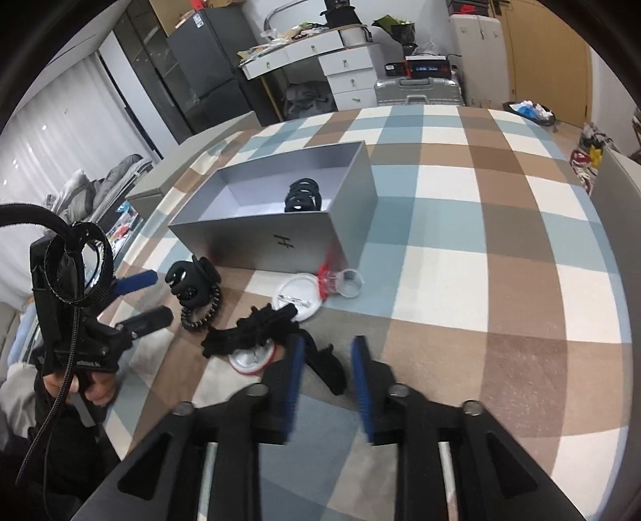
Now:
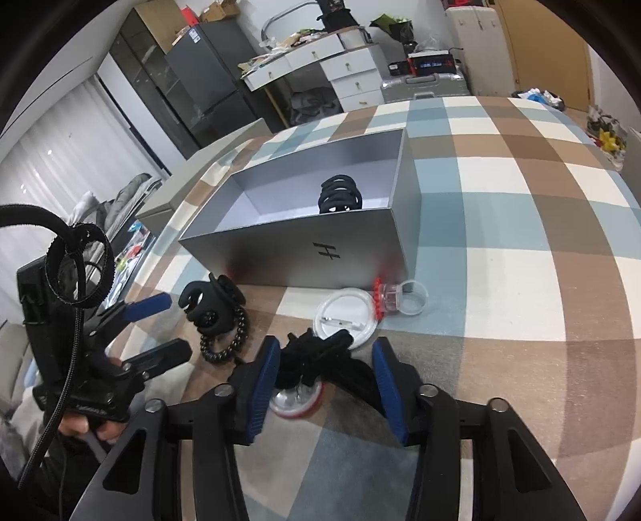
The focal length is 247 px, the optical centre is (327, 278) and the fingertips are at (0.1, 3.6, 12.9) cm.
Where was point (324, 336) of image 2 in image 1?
[278, 308]
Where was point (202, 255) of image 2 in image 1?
[187, 239]
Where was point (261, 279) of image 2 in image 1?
[235, 263]
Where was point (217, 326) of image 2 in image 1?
[195, 300]
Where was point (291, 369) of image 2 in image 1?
[250, 332]
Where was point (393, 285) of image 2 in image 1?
[335, 272]
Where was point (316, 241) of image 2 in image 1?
[276, 233]
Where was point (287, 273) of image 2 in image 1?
[255, 259]
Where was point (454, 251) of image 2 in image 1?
[395, 247]
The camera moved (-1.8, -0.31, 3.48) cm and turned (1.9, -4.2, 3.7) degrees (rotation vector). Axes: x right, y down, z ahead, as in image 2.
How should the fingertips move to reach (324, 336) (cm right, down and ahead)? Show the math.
Match in image 1: (278, 308)
Lens distortion: small
With the camera's turn undone = (278, 308) rotated by (-1.9, 4.2, -3.7) degrees = (299, 318)
Parallax in x = 299 − 324 = -25 px
Pixels from centre = 299 − 327 = -28 px
Depth = (focal length × move right − pixels from centre × move ahead) ÷ parallax = (247 × (-1.8) − (-28) × 3.48) ÷ (-25) = (-444.6 − (-97.44)) ÷ (-25) = -347.16 ÷ (-25) = 13.9 cm
Right of the camera = (x − centre x) × depth ÷ focal length = (324 − 327) × 13.9 ÷ 247 = -0.2 cm
Down from the camera = (y − centre y) × depth ÷ focal length = (336 − 278) × 13.9 ÷ 247 = 3.3 cm
From the fingertips = (right, down, depth) − fingertips = (-0.2, 3.3, 13.9) − (0.1, 3.6, 12.9) = (-0.3, -0.3, 1.0) cm
Would closing now pinch that exact spot? maybe
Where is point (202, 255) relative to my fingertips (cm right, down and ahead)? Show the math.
Match in image 1: (187, 239)
Lens distortion: too large to triangulate
Depth by eye ≈ 18.5 cm
Right of the camera ≈ -10.3 cm
Down from the camera ≈ -1.9 cm
From the fingertips = (right, down, depth) − fingertips = (-10.3, -1.9, 18.5) − (0.1, 3.6, 12.9) = (-10.4, -5.5, 5.6) cm
Would closing now pinch that exact spot? no
